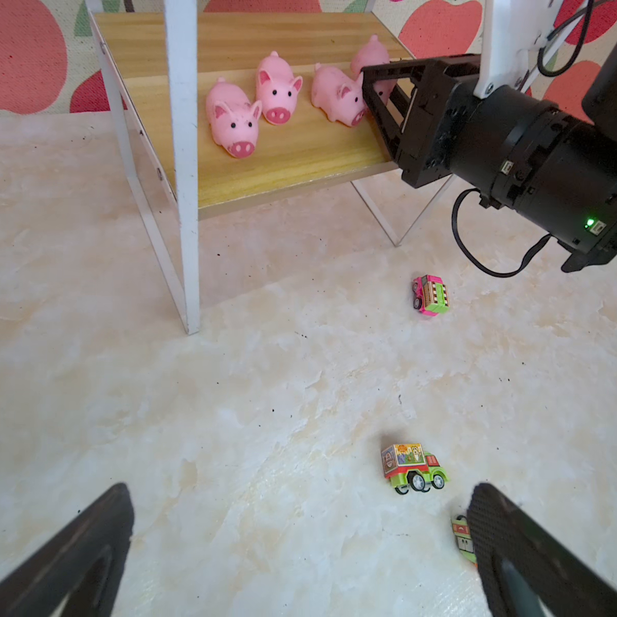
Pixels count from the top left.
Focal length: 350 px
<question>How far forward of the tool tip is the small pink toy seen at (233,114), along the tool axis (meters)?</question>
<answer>0.185 m</answer>
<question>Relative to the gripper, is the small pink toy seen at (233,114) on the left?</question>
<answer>yes</answer>
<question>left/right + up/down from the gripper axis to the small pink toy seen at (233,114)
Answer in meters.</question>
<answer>0.041 m to the left, then 0.088 m up</answer>
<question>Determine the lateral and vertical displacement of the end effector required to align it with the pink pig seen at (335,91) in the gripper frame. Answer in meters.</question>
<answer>0.029 m to the right, then 0.103 m up</answer>
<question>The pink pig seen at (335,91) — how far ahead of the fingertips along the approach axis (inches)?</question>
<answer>9.5 in</answer>
